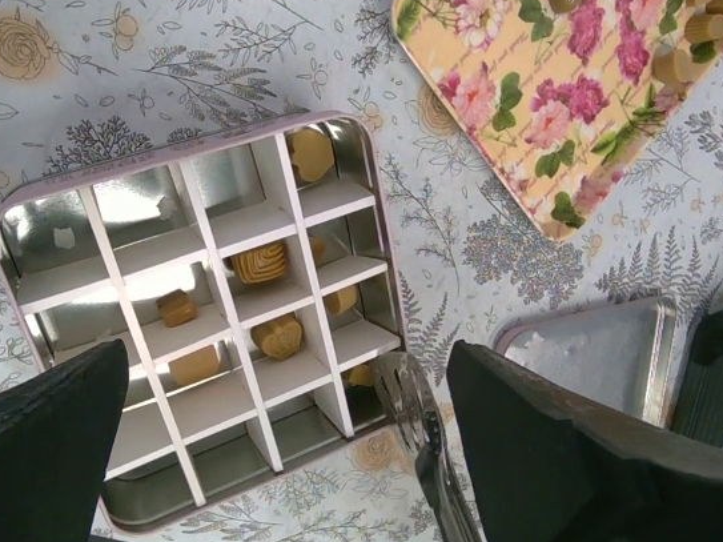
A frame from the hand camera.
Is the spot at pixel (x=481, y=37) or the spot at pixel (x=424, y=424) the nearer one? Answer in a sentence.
The spot at pixel (x=424, y=424) is nearer.

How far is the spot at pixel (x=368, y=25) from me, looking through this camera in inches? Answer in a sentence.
The depth is 13.0 inches.

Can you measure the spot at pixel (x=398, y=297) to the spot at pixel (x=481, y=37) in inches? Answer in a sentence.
My estimate is 6.7 inches.

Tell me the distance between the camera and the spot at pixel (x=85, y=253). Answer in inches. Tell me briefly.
Close to 11.1 inches.

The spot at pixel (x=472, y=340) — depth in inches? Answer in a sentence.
The camera is 16.8 inches from the spot at pixel (x=472, y=340).

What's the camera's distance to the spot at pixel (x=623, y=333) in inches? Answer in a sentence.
I'd estimate 19.9 inches.

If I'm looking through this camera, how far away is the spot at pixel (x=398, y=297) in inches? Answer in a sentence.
The camera is 12.7 inches from the spot at pixel (x=398, y=297).

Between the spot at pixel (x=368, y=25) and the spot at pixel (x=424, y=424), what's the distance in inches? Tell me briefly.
Roughly 8.8 inches in a straight line.

